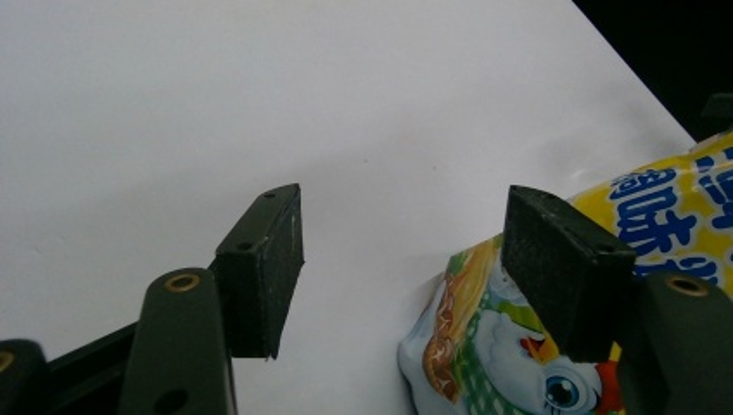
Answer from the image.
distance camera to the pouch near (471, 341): 15cm
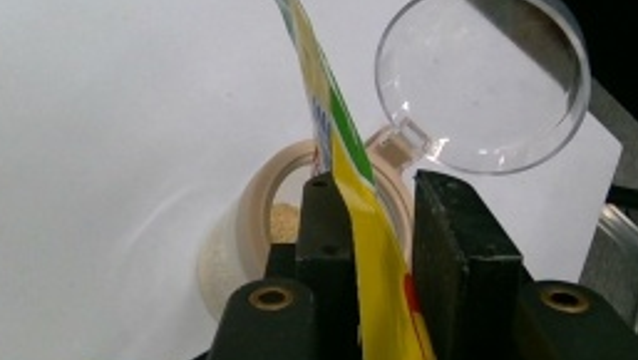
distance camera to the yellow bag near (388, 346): 8cm
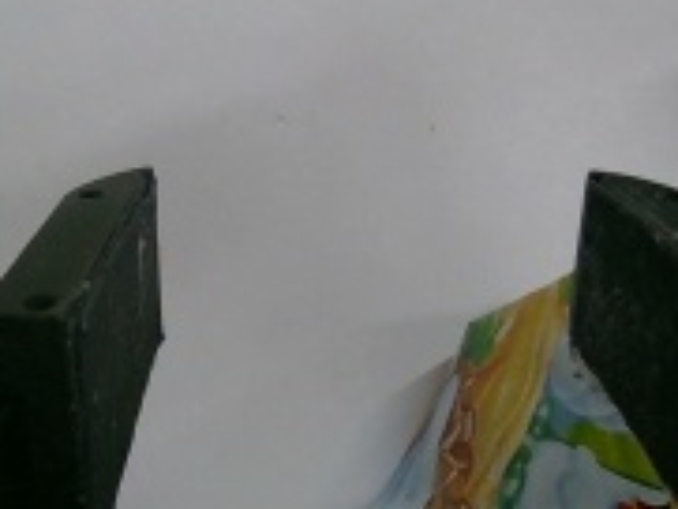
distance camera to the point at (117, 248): 9cm
